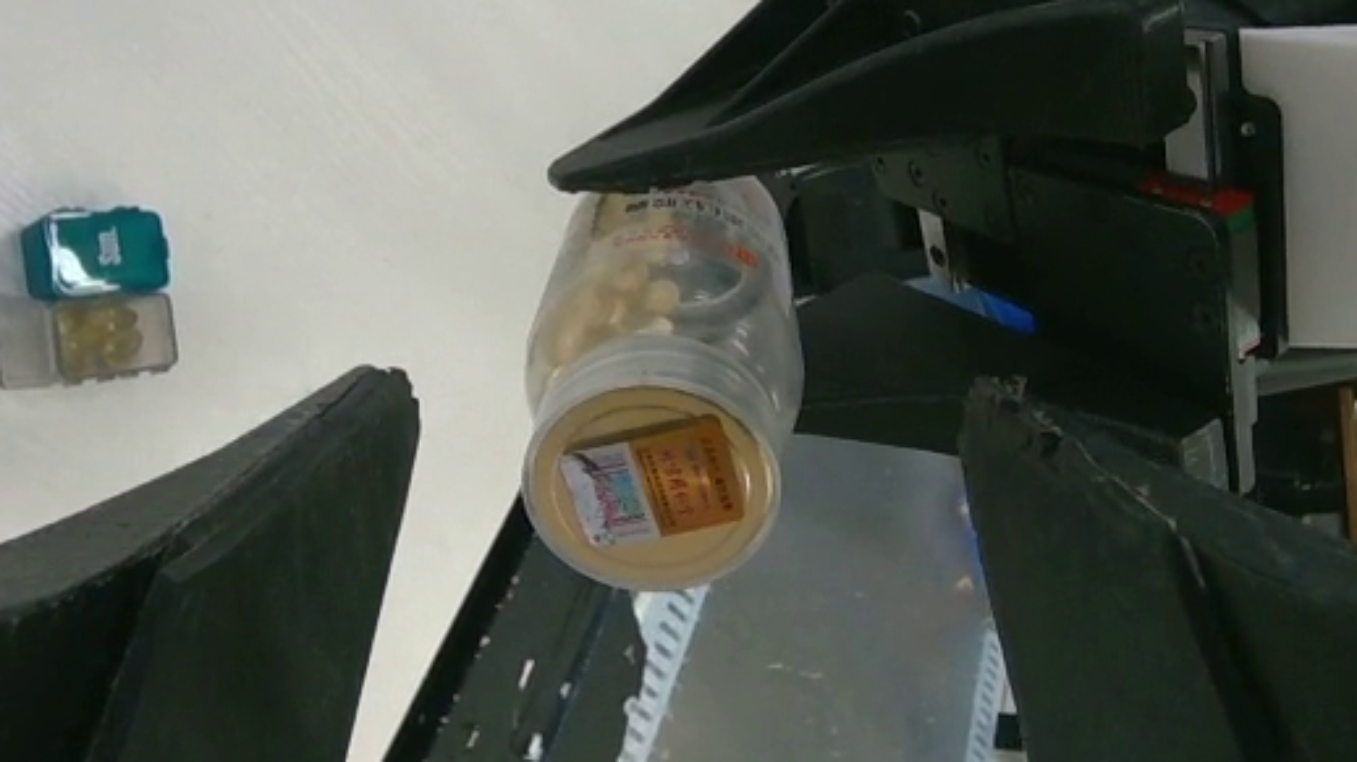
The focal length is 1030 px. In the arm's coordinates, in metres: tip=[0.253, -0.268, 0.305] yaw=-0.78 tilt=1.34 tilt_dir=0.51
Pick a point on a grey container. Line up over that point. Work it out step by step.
Grey container: pixel (85, 339)
Spot straight below the gripper: (665, 385)
Gap right in the picture ≈ 0.009 m (measured in the arm's xy plane; from this camera angle, the point appears left of the landing spot)
Gap up in the picture ≈ 0.053 m
Picture right, in the arm's axes = (cos(yaw), sin(yaw)) = (cos(-0.78), sin(-0.78)) = (0.711, -0.703)
Picture up, in the arm's axes = (-sin(yaw), cos(yaw)) = (0.703, 0.711)
Move = gap right · picture right + gap up · picture up = 0.009 · (0.711, -0.703) + 0.053 · (0.703, 0.711) = (0.044, 0.031) m
Goal = tip + move = (0.253, -0.268) + (0.044, 0.031) = (0.297, -0.237) m
Distance to move = √(0.044² + 0.031²) = 0.054 m
Already lined up (within 0.02 m)? 0.054 ≥ 0.02, so no
